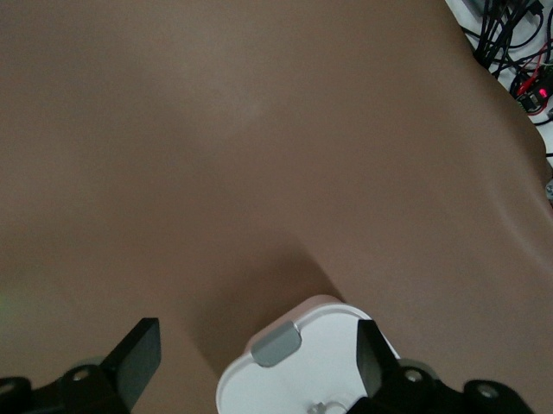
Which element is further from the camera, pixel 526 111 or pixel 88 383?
pixel 526 111

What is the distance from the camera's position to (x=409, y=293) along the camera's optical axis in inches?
22.80

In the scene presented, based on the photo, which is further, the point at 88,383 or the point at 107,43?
the point at 107,43

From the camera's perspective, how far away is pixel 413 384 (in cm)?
9.9

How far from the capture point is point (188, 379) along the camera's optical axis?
1.911 feet

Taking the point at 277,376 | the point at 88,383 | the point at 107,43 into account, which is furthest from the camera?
the point at 107,43

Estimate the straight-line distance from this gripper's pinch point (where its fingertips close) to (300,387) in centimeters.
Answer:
31.5

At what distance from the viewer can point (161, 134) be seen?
1.857 ft

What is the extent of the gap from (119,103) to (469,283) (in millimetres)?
676

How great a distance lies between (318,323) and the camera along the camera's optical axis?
1.391 feet

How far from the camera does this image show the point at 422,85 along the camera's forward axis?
0.565 m

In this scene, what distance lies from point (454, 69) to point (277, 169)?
1.132 feet

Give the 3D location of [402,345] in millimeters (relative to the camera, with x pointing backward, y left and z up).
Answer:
(-582, -215, -236)

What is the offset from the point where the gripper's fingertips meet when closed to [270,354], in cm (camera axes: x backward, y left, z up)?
(-25.8, 0.1, -11.9)

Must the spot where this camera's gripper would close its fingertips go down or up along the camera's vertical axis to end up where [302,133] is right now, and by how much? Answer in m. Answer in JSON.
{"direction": "up", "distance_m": 0.194}

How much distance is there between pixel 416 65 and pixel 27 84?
0.659 m

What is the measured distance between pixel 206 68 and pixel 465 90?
44.2 cm

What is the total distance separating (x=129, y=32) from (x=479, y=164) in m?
0.637

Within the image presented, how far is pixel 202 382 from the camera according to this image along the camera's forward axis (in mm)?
583

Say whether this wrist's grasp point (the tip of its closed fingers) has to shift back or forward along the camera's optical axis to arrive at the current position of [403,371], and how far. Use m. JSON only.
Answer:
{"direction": "back", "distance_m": 0.058}

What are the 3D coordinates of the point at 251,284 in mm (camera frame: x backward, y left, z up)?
(-577, 49, -127)

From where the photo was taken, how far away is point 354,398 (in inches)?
17.03

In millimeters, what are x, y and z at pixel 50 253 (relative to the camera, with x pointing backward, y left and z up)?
(-572, 394, -73)

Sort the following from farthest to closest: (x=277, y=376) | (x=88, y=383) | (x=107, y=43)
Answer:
1. (x=107, y=43)
2. (x=277, y=376)
3. (x=88, y=383)

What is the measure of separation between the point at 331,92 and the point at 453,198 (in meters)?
0.277

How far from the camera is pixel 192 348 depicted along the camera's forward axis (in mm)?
580

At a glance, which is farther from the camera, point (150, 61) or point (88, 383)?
point (150, 61)
